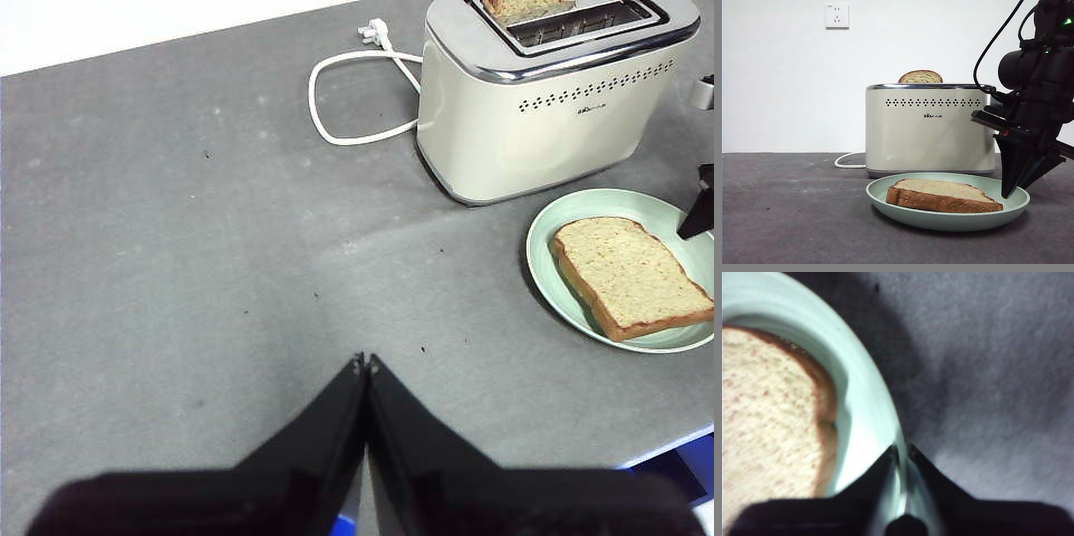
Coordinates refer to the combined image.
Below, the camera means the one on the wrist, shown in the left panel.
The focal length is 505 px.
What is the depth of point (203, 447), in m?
0.44
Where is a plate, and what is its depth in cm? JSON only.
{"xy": [547, 229], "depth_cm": 54.3}
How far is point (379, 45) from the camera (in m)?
0.76
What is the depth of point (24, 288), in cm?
54.1
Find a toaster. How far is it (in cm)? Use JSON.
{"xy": [547, 101], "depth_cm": 46.2}
